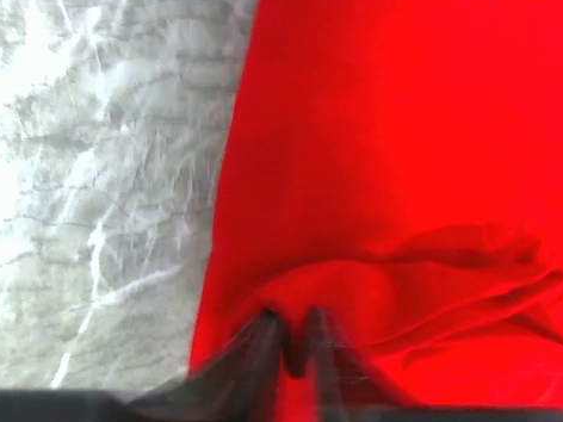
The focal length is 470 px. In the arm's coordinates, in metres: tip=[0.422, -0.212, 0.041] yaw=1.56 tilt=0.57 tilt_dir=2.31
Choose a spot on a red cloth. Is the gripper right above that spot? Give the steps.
Red cloth: at (462, 155)
Spot straight below the gripper: (283, 295)
Gap right in the image ≈ 0.073 m
Gap up in the image ≈ 0.039 m
Image right, in the arm's axes = (cos(yaw), sin(yaw)) = (cos(1.56), sin(1.56)) = (0.011, 1.000)
Image up, in the arm's axes = (-sin(yaw), cos(yaw)) = (-1.000, 0.011)
Move = gap right · image right + gap up · image up = 0.073 · (0.011, 1.000) + 0.039 · (-1.000, 0.011) = (-0.038, 0.073) m
New position = tip + move = (0.422, -0.212) + (-0.038, 0.073) = (0.384, -0.139) m
Length of the move = √((-0.038)² + 0.073²) = 0.082 m
Lined up (within 0.02 m)? 0.082 ≥ 0.02, so no
